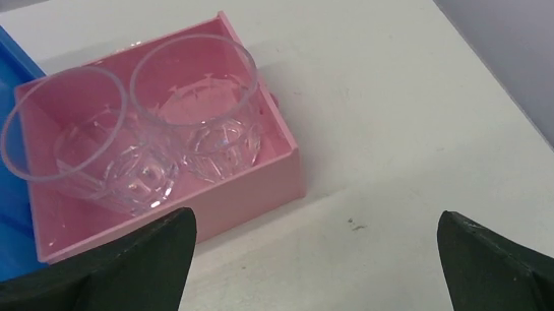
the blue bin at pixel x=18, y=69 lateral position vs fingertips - 22 cm left
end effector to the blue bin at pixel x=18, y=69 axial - 16 cm
